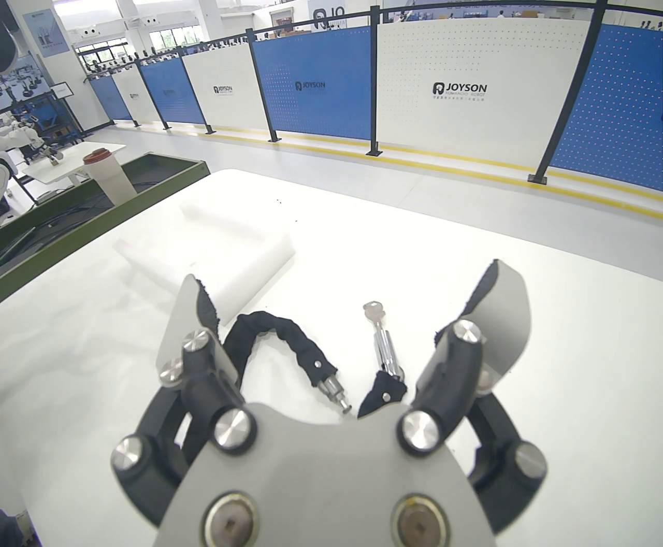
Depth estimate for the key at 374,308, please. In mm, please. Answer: Roughly 312 mm from the viewpoint.
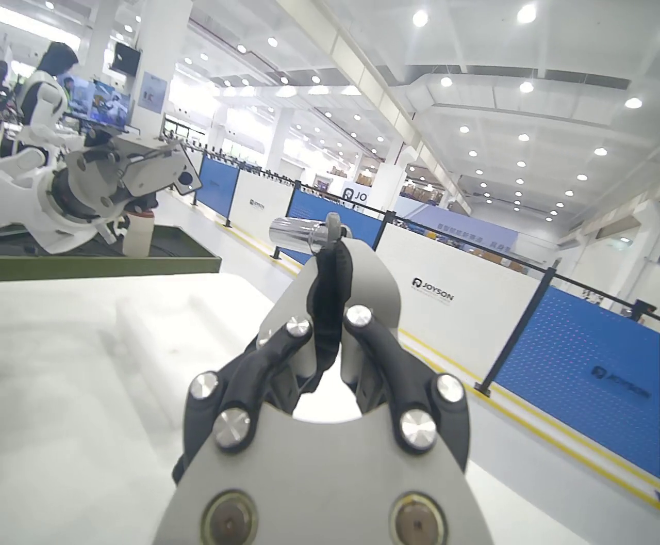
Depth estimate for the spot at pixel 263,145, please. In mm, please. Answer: Roughly 8161 mm from the viewpoint.
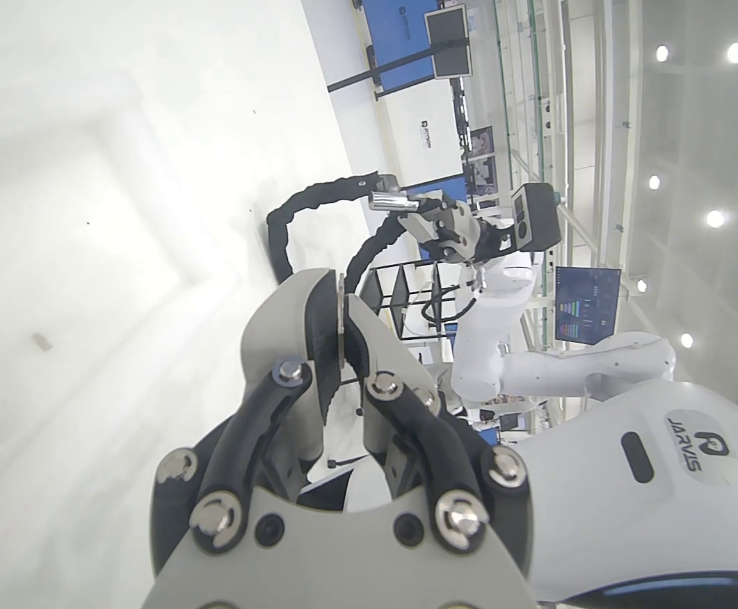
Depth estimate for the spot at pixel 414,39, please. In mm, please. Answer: Roughly 3535 mm from the viewpoint.
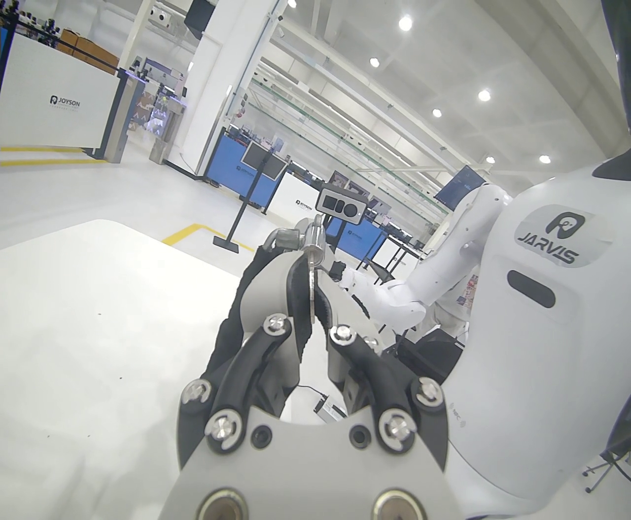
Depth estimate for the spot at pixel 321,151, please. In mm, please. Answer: Roughly 6594 mm from the viewpoint.
